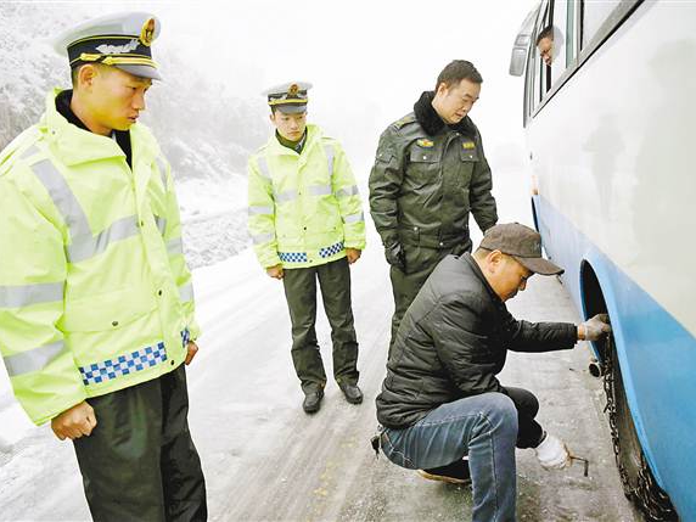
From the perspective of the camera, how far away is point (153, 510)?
201 centimetres

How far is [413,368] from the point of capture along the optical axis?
7.35ft

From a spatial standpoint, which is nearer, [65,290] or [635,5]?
[635,5]

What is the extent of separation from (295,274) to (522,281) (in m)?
1.64

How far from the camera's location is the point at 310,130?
3403 mm

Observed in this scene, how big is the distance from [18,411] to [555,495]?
10.6 feet

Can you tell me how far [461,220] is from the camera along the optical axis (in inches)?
127

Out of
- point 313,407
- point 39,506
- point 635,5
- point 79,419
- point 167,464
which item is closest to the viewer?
point 635,5

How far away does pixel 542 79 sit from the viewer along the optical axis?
3970 mm

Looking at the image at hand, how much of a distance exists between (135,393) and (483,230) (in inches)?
85.3

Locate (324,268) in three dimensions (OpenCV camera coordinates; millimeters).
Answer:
(-145, 45, 3463)

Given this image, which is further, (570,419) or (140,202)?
(570,419)

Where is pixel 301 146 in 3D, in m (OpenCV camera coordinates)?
(-0.28, -0.68, 3.34)

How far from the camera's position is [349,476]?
2.75 m

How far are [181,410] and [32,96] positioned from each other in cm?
1108

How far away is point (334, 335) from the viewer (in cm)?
357

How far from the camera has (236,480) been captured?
2847 mm

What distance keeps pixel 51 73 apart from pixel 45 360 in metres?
13.1

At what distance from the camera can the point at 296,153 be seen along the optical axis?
3.28 m

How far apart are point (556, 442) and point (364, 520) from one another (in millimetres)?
898

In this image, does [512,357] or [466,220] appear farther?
[512,357]

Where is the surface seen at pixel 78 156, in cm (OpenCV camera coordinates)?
(-84, -33, 177)

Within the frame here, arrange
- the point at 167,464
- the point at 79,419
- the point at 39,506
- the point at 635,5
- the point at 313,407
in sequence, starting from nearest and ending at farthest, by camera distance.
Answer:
1. the point at 635,5
2. the point at 79,419
3. the point at 167,464
4. the point at 39,506
5. the point at 313,407
